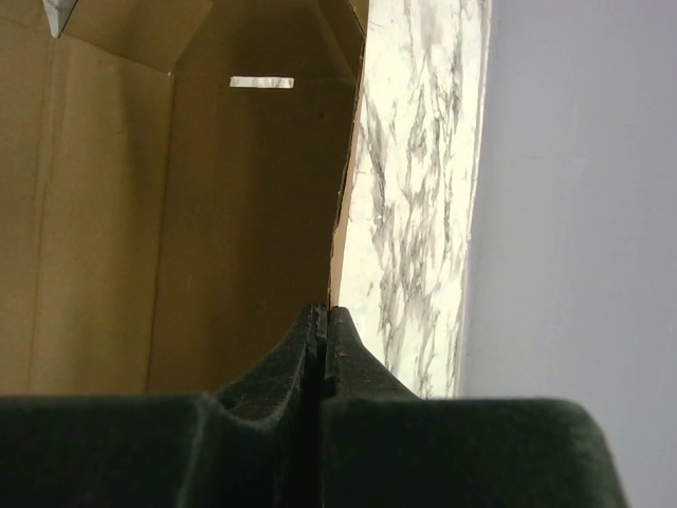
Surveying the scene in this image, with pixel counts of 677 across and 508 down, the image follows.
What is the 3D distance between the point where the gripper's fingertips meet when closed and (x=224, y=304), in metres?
0.066

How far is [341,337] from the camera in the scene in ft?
0.360

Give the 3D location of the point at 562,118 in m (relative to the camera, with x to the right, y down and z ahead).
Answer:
(0.267, -0.162, 0.541)

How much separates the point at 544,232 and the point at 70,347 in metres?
0.537

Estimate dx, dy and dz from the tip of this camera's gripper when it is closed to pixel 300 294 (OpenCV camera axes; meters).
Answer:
(-0.012, -0.004, 0.033)

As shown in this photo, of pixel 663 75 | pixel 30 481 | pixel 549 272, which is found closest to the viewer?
pixel 30 481

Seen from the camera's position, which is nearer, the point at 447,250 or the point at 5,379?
the point at 5,379

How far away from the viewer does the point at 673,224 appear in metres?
0.491

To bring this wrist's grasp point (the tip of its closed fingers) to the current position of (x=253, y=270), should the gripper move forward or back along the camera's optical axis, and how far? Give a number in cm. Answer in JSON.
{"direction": "forward", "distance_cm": 4.1}

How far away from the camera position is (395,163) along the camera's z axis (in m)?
0.399

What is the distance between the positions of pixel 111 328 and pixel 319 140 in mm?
120

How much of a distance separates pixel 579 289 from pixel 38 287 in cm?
56.2

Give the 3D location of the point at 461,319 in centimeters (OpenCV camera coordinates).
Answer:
(16.8, 8.9, 62.3)

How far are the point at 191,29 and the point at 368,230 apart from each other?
216 mm

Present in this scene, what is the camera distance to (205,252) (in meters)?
0.200

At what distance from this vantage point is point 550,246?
1.867 feet

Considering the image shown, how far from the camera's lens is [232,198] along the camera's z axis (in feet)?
0.637

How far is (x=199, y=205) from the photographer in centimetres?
20.1

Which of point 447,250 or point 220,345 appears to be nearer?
point 220,345

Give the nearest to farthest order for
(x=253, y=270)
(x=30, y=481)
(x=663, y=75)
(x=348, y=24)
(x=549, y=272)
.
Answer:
(x=30, y=481)
(x=348, y=24)
(x=253, y=270)
(x=663, y=75)
(x=549, y=272)

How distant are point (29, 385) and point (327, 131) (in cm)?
14.9

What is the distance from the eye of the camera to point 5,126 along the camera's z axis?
0.157 meters

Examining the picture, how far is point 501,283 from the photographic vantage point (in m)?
0.612

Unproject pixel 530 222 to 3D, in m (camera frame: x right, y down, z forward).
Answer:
(0.245, -0.040, 0.580)

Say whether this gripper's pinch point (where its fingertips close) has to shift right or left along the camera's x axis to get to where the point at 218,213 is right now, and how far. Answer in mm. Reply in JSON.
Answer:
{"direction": "left", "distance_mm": 48}

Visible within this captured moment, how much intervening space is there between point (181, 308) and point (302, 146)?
9.0cm

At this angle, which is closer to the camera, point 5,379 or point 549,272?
point 5,379
